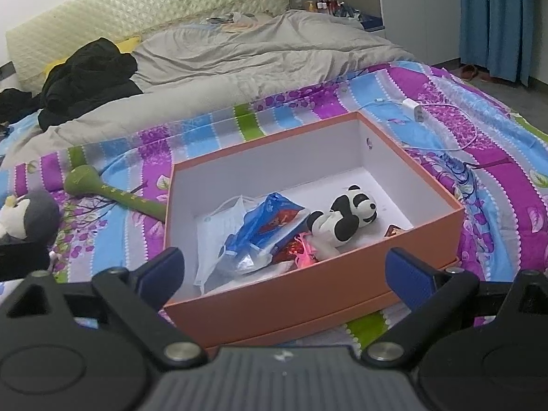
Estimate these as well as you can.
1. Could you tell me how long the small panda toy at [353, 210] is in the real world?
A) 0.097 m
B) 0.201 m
A
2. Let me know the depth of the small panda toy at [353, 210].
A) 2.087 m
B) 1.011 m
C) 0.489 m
C
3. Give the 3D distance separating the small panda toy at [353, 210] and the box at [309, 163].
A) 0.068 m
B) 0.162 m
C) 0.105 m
B
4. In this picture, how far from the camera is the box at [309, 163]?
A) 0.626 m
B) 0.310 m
A
